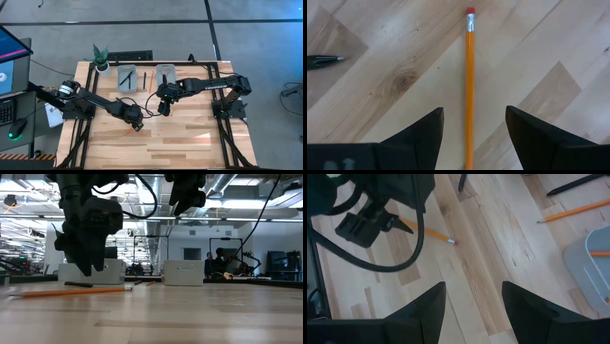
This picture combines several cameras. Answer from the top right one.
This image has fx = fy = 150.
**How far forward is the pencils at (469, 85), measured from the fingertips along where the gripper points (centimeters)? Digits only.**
3.2

